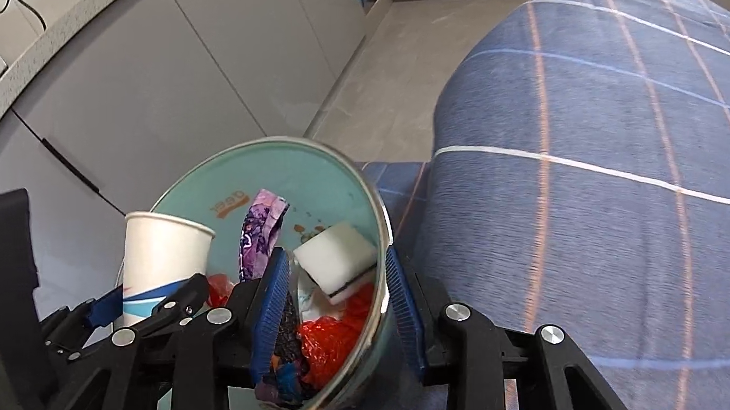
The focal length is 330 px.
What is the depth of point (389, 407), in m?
0.109
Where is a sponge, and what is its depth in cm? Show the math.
Pixel: (335, 262)
Endpoints: (321, 231), (360, 289)
Span in the image = √((360 − 321)² + (289 − 231)²) = 70 px
True span ≈ 5.7 cm
Depth = focal length × true span ÷ span in the image = 330 × 5.7 ÷ 70 = 26.9 cm
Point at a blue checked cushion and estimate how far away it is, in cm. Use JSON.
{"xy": [602, 169], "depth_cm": 12.3}
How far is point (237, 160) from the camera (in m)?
0.266
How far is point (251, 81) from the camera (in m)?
0.814
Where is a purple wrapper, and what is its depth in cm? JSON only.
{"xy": [261, 233], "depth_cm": 25.2}
